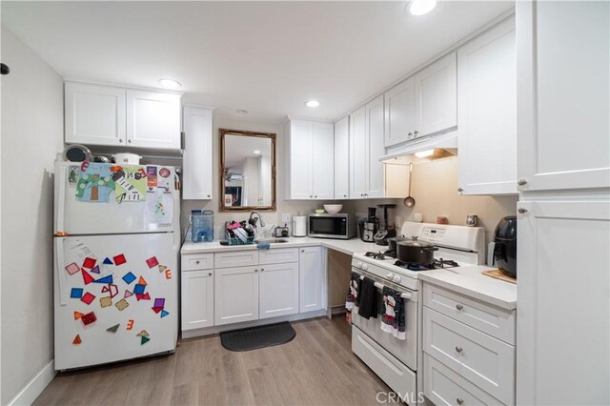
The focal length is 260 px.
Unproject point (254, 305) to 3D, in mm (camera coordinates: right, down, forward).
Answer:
(-530, 1085, 2713)

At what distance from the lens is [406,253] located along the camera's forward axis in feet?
5.93

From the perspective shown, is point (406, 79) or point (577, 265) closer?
point (577, 265)

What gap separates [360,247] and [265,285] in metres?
1.10

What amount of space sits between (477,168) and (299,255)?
75.0 inches

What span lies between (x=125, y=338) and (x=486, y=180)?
115 inches

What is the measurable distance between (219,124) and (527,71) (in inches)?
118

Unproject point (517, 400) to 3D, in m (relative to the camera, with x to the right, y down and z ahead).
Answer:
(0.95, 0.89, 1.15)

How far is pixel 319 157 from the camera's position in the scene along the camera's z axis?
336 centimetres

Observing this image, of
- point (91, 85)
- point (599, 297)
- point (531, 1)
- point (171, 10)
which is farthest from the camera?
point (91, 85)

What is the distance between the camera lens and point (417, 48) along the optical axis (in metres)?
1.81

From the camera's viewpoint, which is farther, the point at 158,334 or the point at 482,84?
the point at 158,334

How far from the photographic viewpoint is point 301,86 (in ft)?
7.86

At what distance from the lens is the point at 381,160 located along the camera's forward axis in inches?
94.4

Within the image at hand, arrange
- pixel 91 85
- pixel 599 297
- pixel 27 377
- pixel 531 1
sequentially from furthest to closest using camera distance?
pixel 91 85 > pixel 27 377 > pixel 531 1 > pixel 599 297

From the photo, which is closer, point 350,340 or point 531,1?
point 531,1

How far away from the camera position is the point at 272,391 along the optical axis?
6.07ft

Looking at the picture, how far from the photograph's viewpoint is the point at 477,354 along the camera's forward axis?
4.33 ft

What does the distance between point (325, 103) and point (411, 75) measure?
3.11ft

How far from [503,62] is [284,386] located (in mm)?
2563

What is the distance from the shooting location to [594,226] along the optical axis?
93cm

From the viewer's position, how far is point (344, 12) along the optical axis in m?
1.47

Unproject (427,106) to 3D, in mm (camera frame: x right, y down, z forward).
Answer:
(950, -750, 1986)
